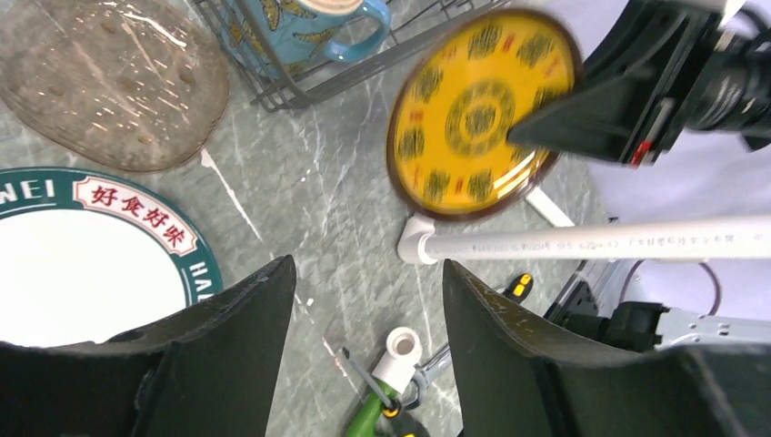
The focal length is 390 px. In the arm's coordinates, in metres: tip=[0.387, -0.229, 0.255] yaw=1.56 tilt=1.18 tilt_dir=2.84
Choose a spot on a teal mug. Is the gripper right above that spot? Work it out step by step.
Teal mug: at (300, 23)
Where the gripper would land: (221, 284)
Error right in the image ≈ 0.009 m
Error up in the image ≈ 0.181 m
Image right, in the arm's axes = (cos(yaw), sin(yaw)) = (cos(1.56), sin(1.56)) = (0.011, 1.000)
Image up, in the arm's axes = (-sin(yaw), cos(yaw)) = (-1.000, 0.011)
Move = error right × image right + error up × image up = 0.009 × (0.011, 1.000) + 0.181 × (-1.000, 0.011) = (-0.181, 0.011) m
Goal = tip + move = (0.387, -0.229) + (-0.181, 0.011) = (0.206, -0.218) m
Length of the move = √((-0.181)² + 0.011²) = 0.181 m
Lined up (within 0.02 m)? 0.181 ≥ 0.02, so no
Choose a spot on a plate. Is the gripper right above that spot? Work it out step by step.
Plate: at (482, 114)
Where the gripper would land: (221, 284)
Error right in the image ≈ 0.115 m
Error up in the image ≈ 0.112 m
Image right, in the arm's axes = (cos(yaw), sin(yaw)) = (cos(1.56), sin(1.56)) = (0.011, 1.000)
Image up, in the arm's axes = (-sin(yaw), cos(yaw)) = (-1.000, 0.011)
Move = error right × image right + error up × image up = 0.115 × (0.011, 1.000) + 0.112 × (-1.000, 0.011) = (-0.111, 0.116) m
Goal = tip + move = (0.387, -0.229) + (-0.111, 0.116) = (0.276, -0.113) m
Length of the move = √((-0.111)² + 0.116²) = 0.161 m
Lined up (within 0.02 m)? 0.161 ≥ 0.02, so no
